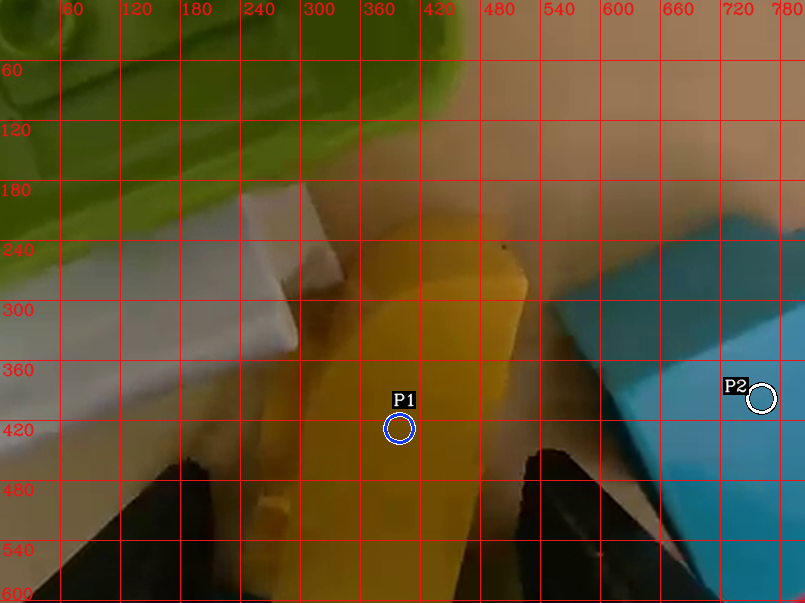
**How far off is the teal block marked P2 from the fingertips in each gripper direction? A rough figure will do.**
40 mm right / 21 mm up / 7 mm back.

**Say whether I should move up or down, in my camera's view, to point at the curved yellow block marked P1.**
Up.

